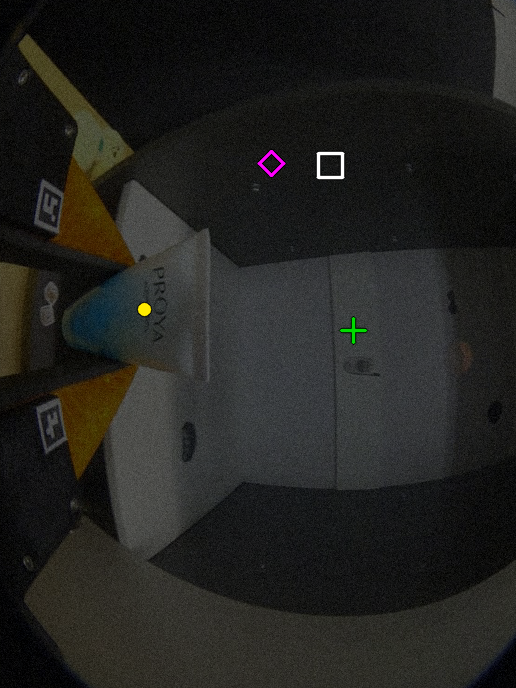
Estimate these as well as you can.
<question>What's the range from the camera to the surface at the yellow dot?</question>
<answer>10.6 cm</answer>
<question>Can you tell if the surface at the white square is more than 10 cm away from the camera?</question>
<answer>yes</answer>
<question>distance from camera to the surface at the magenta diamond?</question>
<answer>21.7 cm</answer>
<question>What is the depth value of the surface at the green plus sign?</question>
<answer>40.2 cm</answer>
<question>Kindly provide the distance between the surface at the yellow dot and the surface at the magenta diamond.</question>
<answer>18.5 cm</answer>
